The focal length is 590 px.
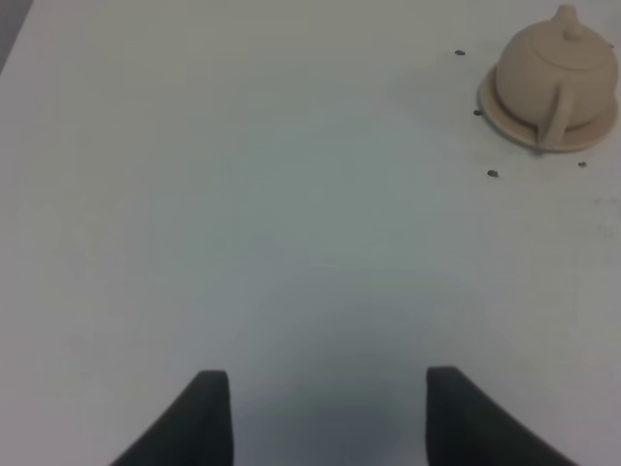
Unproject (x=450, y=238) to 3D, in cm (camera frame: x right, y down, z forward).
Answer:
(9.4, 0.1, 41.0)

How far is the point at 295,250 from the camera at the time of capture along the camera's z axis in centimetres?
40.6

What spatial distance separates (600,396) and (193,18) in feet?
1.459

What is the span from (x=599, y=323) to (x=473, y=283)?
80 mm

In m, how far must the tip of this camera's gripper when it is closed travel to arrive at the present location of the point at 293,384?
0.242

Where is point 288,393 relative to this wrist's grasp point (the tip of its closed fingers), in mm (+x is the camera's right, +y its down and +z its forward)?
(-20, 64, 231)

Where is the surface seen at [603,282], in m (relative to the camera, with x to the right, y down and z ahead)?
(0.189, 0.030, 0.392)

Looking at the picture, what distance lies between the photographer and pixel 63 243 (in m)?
0.409

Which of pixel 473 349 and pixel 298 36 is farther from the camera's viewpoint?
pixel 298 36

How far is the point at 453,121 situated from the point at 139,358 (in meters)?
0.293

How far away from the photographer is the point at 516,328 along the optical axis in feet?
1.235

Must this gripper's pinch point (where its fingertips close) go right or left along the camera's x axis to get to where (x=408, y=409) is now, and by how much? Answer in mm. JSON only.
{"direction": "right", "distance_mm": 52}

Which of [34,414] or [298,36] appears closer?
[34,414]

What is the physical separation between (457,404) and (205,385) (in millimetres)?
46

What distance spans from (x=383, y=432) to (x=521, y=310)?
0.121 meters

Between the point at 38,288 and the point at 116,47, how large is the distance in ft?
0.777

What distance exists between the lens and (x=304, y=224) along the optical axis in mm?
417

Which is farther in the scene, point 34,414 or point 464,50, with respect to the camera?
point 464,50

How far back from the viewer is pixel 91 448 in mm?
336

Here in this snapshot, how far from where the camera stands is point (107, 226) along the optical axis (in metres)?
0.416

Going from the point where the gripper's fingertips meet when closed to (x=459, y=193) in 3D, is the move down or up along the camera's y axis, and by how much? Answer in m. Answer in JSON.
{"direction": "up", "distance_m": 0.062}

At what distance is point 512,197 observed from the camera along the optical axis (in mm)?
427

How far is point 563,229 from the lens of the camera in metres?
0.412

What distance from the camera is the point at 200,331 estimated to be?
14.74 inches

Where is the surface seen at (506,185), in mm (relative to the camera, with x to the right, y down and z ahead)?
(140, -37, 433)
